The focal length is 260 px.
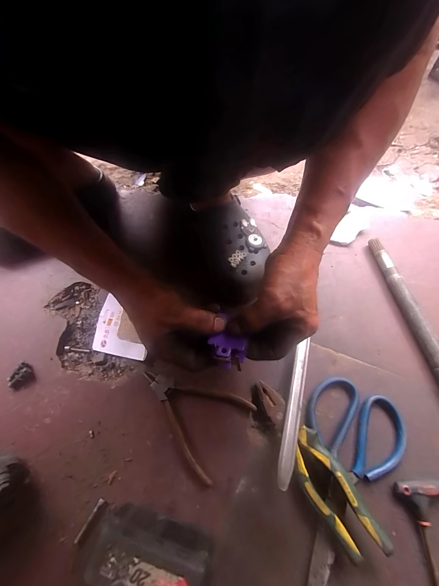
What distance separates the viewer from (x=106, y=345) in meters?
0.39

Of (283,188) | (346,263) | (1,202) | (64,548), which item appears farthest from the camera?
(283,188)

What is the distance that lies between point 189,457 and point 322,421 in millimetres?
179

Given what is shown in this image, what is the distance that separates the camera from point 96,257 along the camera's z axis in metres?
0.27

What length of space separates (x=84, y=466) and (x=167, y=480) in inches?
4.18

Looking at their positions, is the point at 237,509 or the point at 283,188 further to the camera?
the point at 283,188

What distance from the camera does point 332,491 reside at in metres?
0.30

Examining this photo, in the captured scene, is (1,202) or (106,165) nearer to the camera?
(1,202)

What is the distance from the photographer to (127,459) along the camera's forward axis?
12.88 inches

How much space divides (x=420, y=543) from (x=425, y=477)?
0.216 ft

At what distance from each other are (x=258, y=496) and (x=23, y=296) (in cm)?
45.2

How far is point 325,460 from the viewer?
0.991 ft

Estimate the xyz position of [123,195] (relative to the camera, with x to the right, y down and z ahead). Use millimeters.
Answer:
(-190, -192, 515)

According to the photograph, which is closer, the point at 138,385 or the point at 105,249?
the point at 105,249

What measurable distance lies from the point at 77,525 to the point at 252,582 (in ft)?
0.67

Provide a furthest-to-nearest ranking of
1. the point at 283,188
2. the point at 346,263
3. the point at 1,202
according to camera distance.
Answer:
the point at 283,188 > the point at 346,263 > the point at 1,202

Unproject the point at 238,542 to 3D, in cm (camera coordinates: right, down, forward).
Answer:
(2.2, 28.0, 29.2)

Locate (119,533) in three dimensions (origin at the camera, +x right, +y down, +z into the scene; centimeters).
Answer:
(-9.3, 22.4, 24.2)

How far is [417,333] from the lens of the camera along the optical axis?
0.39 m

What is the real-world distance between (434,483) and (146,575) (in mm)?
326

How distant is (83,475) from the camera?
319 mm

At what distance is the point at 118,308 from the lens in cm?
40.5

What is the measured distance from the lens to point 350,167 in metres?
0.24
